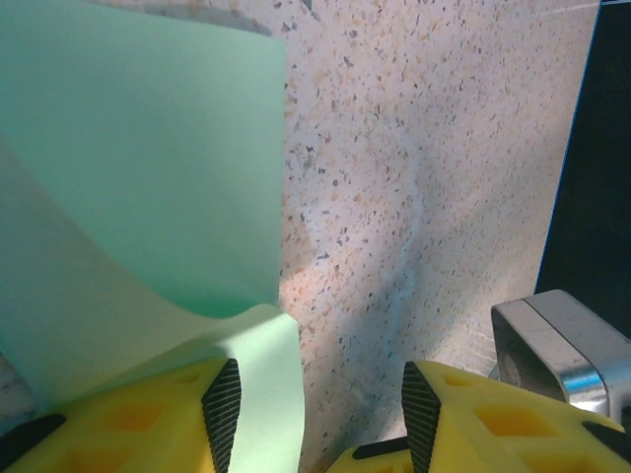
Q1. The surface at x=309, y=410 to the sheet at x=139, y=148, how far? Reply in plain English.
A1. The sheet at x=139, y=148 lies at a distance from the surface at x=309, y=410 of about 106 mm.

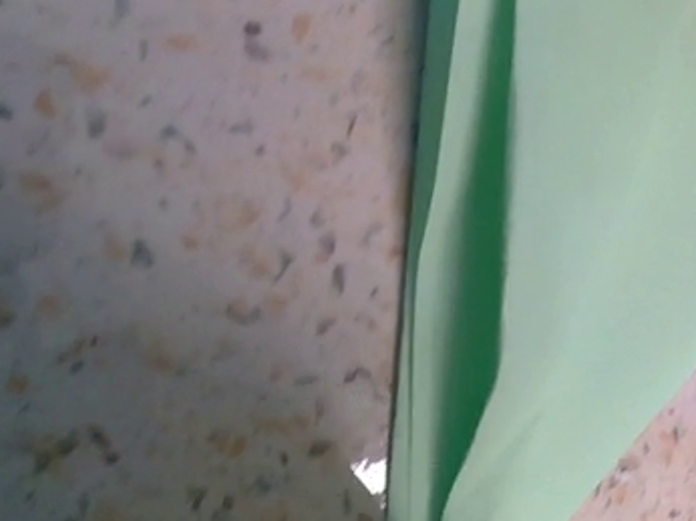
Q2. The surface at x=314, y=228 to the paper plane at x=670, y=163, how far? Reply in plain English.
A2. The paper plane at x=670, y=163 lies at a distance from the surface at x=314, y=228 of about 54 mm.

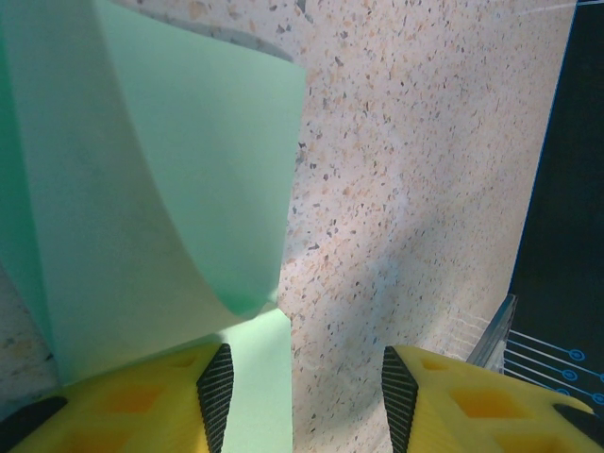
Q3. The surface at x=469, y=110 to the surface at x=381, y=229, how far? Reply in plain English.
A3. The surface at x=381, y=229 lies at a distance from the surface at x=469, y=110 of about 96 mm.

